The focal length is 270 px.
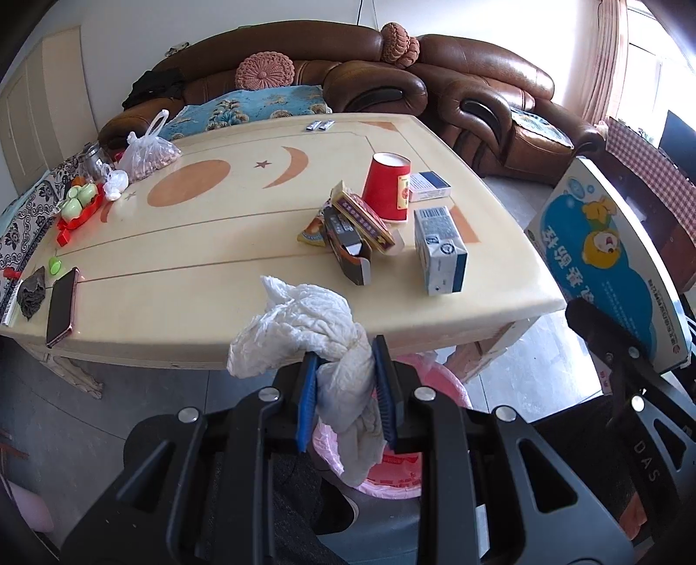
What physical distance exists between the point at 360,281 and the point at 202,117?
131.4 centimetres

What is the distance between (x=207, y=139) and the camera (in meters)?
0.663

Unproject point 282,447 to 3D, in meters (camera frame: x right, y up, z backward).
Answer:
(-0.019, -0.048, -0.064)

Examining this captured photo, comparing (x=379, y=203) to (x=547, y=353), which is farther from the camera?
(x=547, y=353)

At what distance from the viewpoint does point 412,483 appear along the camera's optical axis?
34.8 cm

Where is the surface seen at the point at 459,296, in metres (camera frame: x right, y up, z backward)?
(0.133, -0.020, -0.300)

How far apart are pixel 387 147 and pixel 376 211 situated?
0.299m

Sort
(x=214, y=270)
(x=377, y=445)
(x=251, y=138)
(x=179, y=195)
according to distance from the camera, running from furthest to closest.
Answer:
(x=251, y=138)
(x=179, y=195)
(x=214, y=270)
(x=377, y=445)

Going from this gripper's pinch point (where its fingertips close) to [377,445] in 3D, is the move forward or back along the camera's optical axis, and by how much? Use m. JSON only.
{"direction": "back", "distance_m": 0.034}

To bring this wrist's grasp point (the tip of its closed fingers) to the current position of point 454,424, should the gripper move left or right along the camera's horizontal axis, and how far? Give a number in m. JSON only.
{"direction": "right", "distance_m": 0.030}

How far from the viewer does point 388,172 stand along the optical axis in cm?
32.5

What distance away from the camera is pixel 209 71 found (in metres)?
1.186

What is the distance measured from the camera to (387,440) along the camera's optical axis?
71 mm

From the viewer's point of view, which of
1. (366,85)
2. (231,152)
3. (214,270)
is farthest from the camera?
(366,85)

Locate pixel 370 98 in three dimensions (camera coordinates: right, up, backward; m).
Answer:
(0.105, 0.846, -1.036)

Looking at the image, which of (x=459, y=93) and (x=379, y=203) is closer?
(x=379, y=203)

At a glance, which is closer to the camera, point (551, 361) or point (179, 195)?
point (179, 195)

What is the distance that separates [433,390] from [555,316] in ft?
3.520

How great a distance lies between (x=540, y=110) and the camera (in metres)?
1.390

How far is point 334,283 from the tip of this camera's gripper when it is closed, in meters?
0.182

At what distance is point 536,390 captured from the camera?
2.083 ft

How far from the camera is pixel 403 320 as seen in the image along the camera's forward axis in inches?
11.00

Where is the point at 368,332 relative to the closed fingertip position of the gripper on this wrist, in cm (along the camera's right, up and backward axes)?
(2.1, -2.0, -14.2)

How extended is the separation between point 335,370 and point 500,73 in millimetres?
2315

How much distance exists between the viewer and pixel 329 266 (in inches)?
12.84

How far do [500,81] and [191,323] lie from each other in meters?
2.336

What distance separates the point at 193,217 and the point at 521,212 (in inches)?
59.78
